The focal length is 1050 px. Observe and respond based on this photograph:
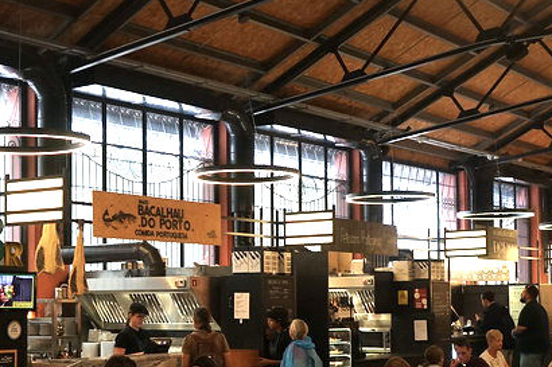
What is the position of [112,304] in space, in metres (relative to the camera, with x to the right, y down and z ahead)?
(-2.22, 1.64, 14.07)

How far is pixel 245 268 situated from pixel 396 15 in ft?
17.4

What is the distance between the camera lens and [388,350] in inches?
595

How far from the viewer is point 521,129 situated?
76.6 ft

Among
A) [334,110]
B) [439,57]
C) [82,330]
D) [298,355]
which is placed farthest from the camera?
[334,110]

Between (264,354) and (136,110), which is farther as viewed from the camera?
(136,110)

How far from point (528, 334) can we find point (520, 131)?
10.6m

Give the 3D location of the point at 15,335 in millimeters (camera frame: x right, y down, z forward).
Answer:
(-2298, 1342, 9112)

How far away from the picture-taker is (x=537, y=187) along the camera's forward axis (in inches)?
1113

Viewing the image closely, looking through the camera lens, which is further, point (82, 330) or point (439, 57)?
point (439, 57)

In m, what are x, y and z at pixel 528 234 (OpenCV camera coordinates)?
(6.64, 1.37, 28.12)

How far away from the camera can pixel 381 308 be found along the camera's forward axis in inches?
595

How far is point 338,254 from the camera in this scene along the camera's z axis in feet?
49.6

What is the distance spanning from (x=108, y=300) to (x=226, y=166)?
2.88m

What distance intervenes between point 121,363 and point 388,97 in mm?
13778

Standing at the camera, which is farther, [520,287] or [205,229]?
[520,287]

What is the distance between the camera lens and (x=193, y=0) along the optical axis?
14.2 m

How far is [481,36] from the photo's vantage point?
17.3 metres

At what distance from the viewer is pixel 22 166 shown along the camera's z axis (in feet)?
47.7

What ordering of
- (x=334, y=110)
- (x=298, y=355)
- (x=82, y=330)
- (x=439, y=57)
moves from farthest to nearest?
(x=334, y=110) > (x=439, y=57) > (x=82, y=330) > (x=298, y=355)

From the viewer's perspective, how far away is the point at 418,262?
15731 mm

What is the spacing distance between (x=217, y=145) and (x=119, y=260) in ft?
14.6

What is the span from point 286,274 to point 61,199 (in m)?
2.98
